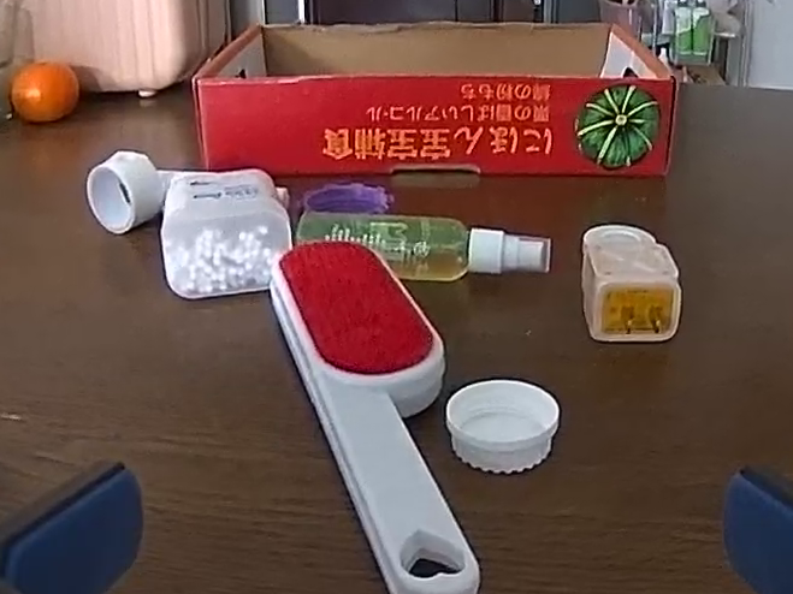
Query: Once the photo is flipped top to bottom, which side of the frame holds the white tube, left or right? Return JSON.
Result: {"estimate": "left"}
Query: Turn the picture a full 360 degrees. Is the white tube now to the right or left of the small orange-filled bottle near <629, 286>? Return JSON.
Result: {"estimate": "left"}
Query: Which of the white cap near <502, 426> or the small orange-filled bottle near <629, 286> does not have the other one to its right, from the camera's view? Return JSON.
Result: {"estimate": "the small orange-filled bottle"}
Query: If the picture were flipped upside down, would the white cap near <502, 426> be above the white tube? Return JSON.
Result: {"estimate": "yes"}
Query: If you ran a tape measure from the lens to each object, which of the white tube or the white cap near <502, 426> would give the larger reading? Return JSON.
Result: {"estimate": "the white tube"}
